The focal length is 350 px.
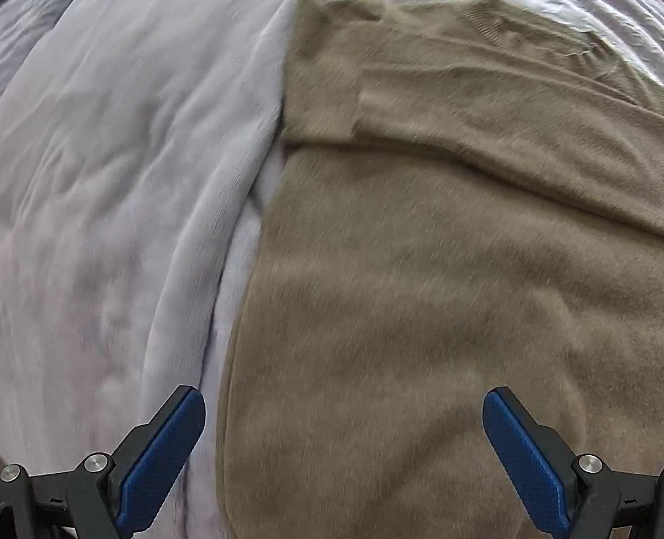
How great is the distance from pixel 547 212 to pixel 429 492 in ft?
0.63

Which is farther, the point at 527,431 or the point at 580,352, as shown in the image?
the point at 580,352

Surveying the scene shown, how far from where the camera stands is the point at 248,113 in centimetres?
23.9

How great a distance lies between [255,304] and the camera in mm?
203

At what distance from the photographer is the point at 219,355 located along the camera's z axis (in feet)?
0.67

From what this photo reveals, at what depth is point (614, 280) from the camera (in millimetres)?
182

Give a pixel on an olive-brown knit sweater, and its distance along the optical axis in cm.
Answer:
(477, 266), 19.7 cm

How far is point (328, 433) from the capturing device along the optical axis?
17.8 centimetres

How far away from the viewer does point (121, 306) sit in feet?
0.72

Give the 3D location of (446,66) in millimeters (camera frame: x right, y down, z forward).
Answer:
(89, -163, 233)

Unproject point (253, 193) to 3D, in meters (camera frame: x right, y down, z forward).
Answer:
(-0.053, -0.052, 0.232)

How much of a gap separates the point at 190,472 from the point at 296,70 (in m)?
0.30

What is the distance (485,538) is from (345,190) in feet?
0.77

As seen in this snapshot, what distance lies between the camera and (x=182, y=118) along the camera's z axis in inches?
9.70

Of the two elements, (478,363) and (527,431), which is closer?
(527,431)

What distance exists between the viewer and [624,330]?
6.80 inches

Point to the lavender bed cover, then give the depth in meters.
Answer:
(74, 198), 0.242 meters

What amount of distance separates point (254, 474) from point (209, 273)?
12.6cm

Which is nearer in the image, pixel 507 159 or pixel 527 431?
pixel 527 431
